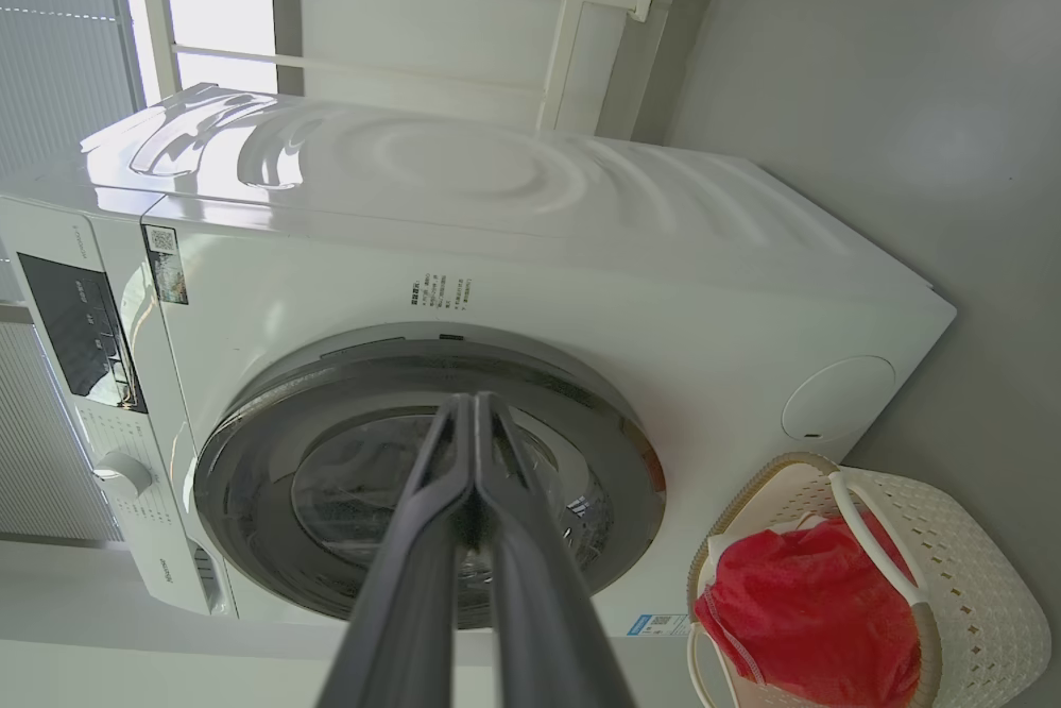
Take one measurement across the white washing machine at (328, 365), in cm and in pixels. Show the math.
Physical span ≈ 78.3 cm
Opposite edges: (37, 327), (858, 436)
Apparent span = sqrt((858 - 37)^2 + (436 - 327)^2) = 828 px
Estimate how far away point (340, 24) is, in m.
1.162
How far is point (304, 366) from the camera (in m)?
0.441
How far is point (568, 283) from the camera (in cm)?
42.2
